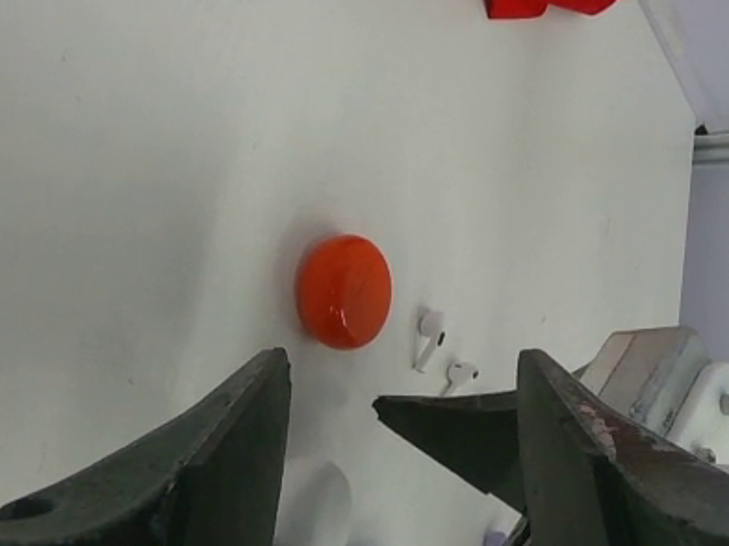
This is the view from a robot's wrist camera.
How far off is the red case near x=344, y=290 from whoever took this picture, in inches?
roughly 11.6 inches
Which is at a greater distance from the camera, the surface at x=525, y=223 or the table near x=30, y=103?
the surface at x=525, y=223
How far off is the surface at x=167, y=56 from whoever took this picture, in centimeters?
roughly 24.8 centimeters
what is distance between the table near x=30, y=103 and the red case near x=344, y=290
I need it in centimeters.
roughly 13.3 centimeters
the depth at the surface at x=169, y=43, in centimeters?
roughly 24.9 centimeters
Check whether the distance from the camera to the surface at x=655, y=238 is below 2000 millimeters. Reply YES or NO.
YES
